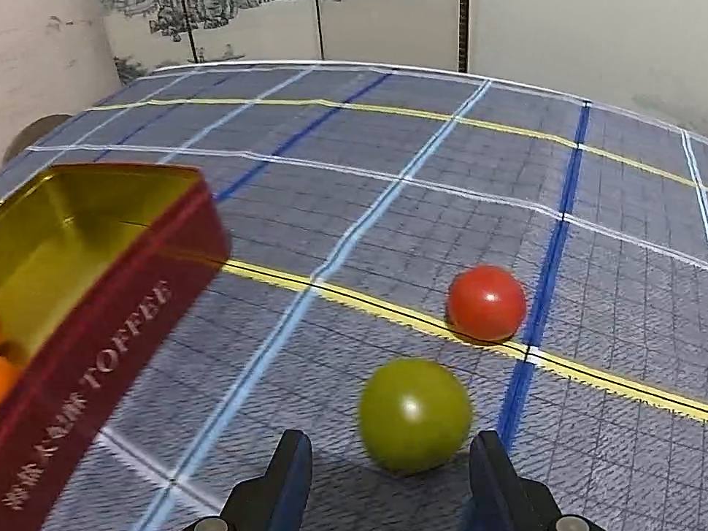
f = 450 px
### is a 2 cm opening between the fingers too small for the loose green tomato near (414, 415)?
Yes

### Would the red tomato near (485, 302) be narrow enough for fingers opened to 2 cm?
No

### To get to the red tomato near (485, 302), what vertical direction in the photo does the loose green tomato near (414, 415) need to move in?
Up

